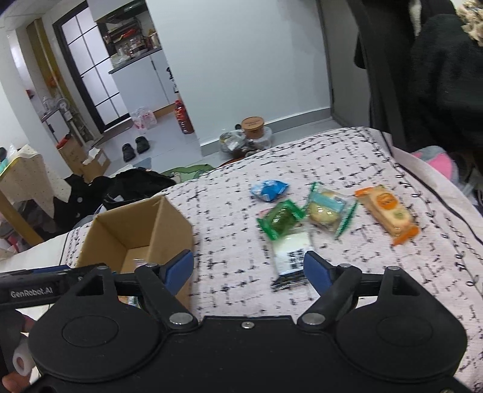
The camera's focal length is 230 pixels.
Operator: Which of the green packet at (277, 223) or the box at (161, 239) would leave less free room in a box after being packed?
A: the green packet
B: the box
Robot: B
Operator: A person stands in front of the camera, facing it. Which of their hands, right or left, is nearer to the box at (161, 239)?
A: right
B: left
Robot: A
Operator: Would the green packet at (277, 223) fit inside a box that only just holds the box at (161, 239)?
A: yes
B: no
Robot: A
